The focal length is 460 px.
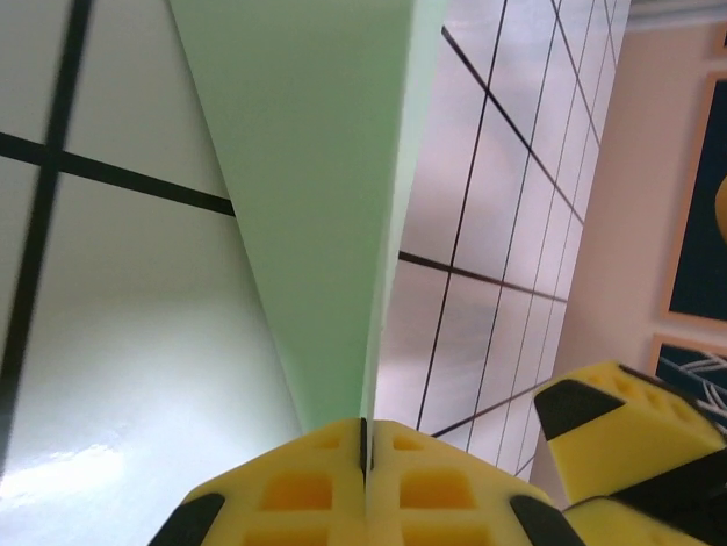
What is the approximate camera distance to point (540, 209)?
1.292 ft

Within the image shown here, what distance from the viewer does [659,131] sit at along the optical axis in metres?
0.615

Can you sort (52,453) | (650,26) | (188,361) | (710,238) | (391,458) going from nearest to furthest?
(391,458), (52,453), (188,361), (710,238), (650,26)

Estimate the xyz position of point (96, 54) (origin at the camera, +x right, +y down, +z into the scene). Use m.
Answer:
(-0.053, -0.043, 0.090)

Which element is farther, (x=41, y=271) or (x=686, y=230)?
(x=686, y=230)

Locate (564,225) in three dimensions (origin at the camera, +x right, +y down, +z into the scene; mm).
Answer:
(214, -50, 488)

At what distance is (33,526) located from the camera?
9.5 centimetres

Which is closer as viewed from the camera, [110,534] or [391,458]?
[391,458]

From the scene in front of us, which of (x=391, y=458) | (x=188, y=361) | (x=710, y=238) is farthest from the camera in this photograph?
(x=710, y=238)

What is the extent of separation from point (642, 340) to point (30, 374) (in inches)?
26.50

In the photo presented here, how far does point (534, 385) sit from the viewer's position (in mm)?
507

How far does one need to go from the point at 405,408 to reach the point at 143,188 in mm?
177

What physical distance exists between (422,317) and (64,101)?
180 millimetres

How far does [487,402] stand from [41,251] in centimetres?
33.5

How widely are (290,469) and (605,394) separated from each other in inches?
4.77

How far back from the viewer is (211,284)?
0.122 meters

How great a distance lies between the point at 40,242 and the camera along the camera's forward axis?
0.285ft

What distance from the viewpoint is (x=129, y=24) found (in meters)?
0.094

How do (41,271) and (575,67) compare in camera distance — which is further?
(575,67)

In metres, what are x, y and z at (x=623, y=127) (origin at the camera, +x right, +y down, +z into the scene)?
(0.359, -0.201, 0.633)

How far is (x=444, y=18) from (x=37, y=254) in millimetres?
184

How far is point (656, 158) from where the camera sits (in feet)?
2.010

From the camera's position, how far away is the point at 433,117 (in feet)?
0.682
